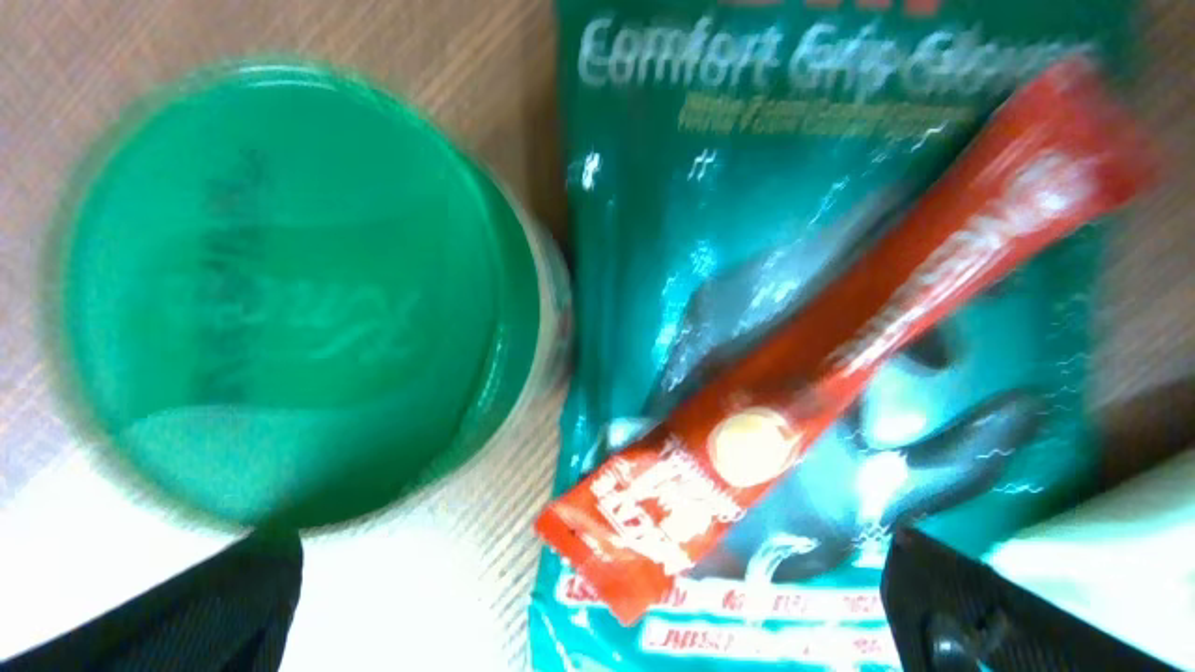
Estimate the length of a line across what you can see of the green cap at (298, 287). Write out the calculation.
Physical span ≈ 5.5 cm
Edges: (124, 461), (445, 141)
Apparent span = √((445 − 124)² + (461 − 141)²) = 453 px
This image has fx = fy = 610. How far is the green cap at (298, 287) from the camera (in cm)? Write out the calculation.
Depth = focal length × physical span / apparent span = 610 × 5.5 / 453 = 7.4 cm
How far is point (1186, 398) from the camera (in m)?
0.144
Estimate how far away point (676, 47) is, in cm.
13.2
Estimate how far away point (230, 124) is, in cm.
7.1
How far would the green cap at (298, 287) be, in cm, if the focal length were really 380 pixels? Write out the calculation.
Depth = focal length × physical span / apparent span = 380 × 5.5 / 453 = 4.6 cm
